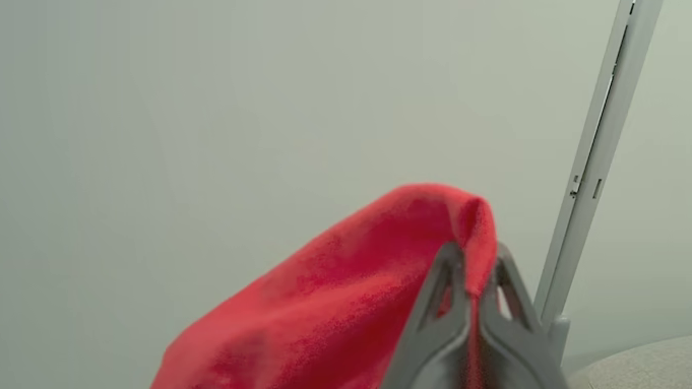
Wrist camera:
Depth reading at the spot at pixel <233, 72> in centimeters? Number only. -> 52.5
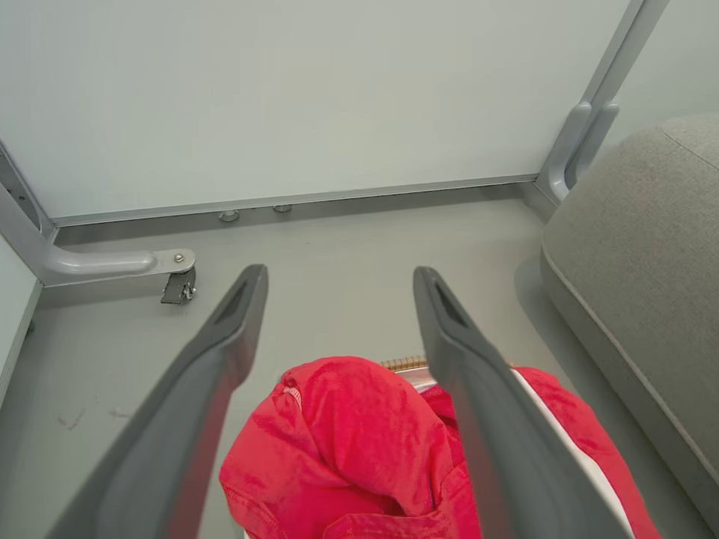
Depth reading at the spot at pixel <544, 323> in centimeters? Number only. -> 63.0
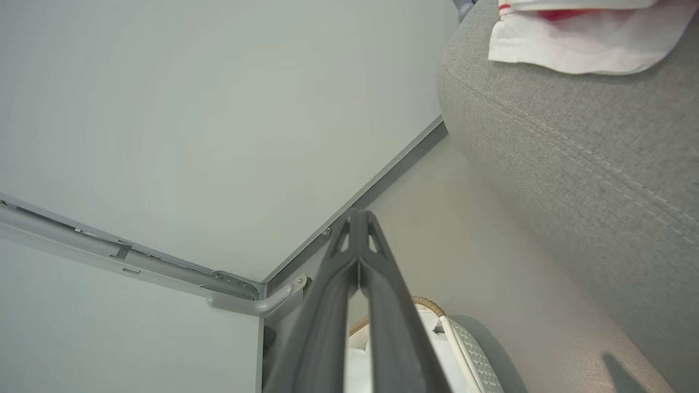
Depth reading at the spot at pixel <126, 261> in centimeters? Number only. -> 66.0
